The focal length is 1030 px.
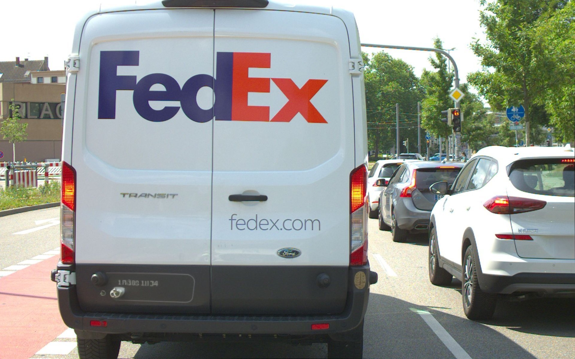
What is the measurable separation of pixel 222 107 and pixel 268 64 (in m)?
0.40

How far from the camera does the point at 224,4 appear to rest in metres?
6.29

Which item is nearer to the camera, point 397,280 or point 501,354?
point 501,354

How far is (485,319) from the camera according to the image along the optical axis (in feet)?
31.0

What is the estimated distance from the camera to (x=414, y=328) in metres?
9.30

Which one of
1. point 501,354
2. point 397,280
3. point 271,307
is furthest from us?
point 397,280

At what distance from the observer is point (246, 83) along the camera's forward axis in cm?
632

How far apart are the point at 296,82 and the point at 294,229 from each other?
902 millimetres

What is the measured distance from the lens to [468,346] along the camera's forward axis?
27.9 feet

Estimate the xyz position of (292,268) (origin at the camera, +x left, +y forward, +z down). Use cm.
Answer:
(-4, 622, 56)

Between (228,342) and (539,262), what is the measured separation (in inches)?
122

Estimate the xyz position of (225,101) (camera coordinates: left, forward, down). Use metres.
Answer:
(0.37, 6.26, -0.45)

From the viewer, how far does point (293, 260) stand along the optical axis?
6197mm

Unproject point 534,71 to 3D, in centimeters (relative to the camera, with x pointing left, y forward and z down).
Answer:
(-559, 2303, -234)

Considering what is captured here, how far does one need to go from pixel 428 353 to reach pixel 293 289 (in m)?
2.30

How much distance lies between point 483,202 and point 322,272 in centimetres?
399

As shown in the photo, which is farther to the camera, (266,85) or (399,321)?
(399,321)

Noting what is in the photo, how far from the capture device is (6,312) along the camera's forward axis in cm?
996

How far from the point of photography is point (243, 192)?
6.22m

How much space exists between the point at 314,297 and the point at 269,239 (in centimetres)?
45

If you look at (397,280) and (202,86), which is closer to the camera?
(202,86)

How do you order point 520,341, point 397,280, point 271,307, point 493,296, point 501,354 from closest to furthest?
point 271,307, point 501,354, point 520,341, point 493,296, point 397,280

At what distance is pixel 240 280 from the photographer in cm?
616
